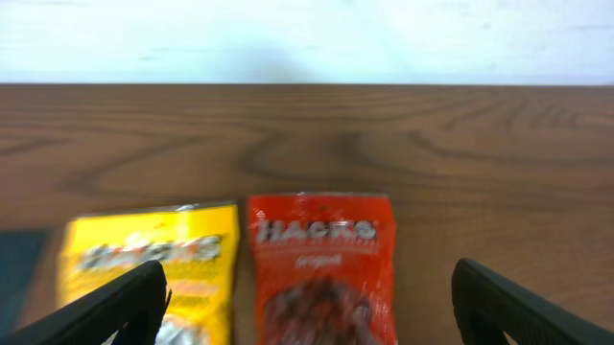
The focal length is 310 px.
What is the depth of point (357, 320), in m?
0.20
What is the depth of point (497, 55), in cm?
37.4
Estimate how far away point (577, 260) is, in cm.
27.5
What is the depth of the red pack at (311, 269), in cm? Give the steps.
True size ≈ 9.7 cm
Opposite edges: (257, 270), (393, 268)
Size in pixels = √((393 - 257)² + (270 - 268)²) = 136 px
Depth = focal length × true size / size in pixels = 310 × 9.7 / 136 = 22.1 cm
